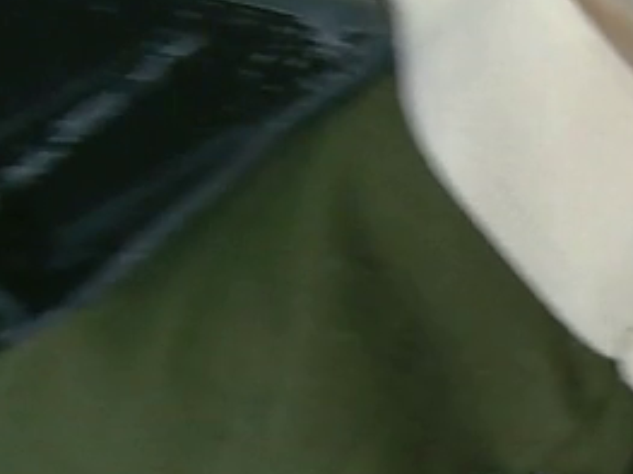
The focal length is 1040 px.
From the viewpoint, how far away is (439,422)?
179mm

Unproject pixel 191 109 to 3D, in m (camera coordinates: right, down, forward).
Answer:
(-0.019, -0.020, 0.183)

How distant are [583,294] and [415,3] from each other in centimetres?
6.0

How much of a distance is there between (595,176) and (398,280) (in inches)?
1.77

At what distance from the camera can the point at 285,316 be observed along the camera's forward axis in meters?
0.192

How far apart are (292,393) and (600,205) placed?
6.8 cm

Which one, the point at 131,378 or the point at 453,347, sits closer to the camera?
the point at 453,347

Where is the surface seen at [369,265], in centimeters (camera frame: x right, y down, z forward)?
(1.0, 0.5, 18.6)

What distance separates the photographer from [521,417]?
0.561 ft

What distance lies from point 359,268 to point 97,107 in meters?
0.049

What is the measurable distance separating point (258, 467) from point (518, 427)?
5.1 cm

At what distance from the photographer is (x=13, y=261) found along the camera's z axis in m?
0.176

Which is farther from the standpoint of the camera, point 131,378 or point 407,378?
point 131,378

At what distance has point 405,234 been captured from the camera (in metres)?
0.184

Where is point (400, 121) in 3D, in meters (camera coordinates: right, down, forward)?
(0.015, -0.020, 0.186)

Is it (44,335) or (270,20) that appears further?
(44,335)

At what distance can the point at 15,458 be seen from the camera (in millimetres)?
239

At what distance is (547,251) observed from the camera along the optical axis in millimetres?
159

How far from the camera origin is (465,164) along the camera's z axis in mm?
169

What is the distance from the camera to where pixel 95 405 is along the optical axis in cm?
21.9

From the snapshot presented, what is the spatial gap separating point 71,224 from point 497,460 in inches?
3.16
